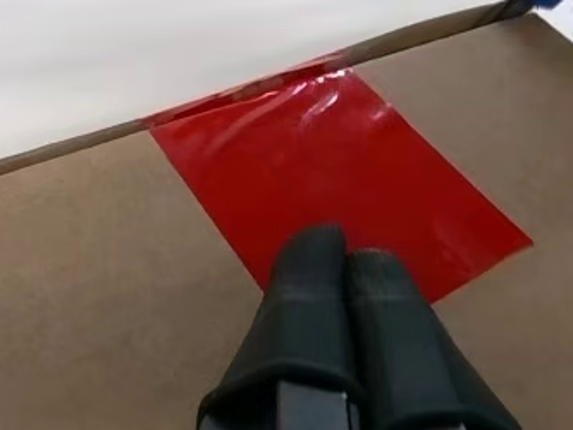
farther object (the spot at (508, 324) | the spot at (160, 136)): the spot at (160, 136)
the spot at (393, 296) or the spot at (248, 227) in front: the spot at (393, 296)
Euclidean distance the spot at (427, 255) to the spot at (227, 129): 47 millimetres
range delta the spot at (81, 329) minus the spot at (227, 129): -32 millimetres
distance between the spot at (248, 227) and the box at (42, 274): 36 millimetres
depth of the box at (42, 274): 111 millimetres
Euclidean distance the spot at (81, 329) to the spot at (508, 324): 68 millimetres
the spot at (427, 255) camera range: 119 millimetres
